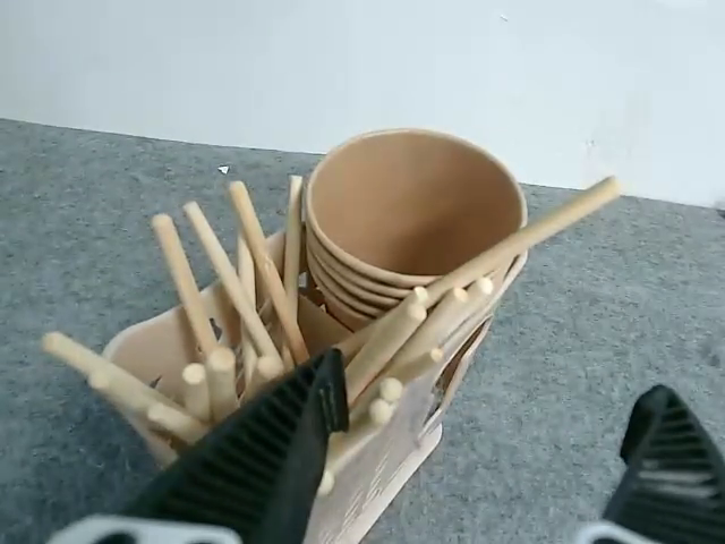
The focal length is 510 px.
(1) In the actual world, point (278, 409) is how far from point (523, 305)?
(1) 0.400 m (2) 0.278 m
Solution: (2)
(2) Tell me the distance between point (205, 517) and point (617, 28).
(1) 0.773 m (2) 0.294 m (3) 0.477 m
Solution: (3)
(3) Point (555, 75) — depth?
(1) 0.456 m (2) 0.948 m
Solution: (1)
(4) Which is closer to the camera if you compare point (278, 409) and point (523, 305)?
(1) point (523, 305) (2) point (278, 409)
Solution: (2)
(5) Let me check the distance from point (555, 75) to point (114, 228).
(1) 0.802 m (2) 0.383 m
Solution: (2)
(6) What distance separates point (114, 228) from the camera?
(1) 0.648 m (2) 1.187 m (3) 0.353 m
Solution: (3)
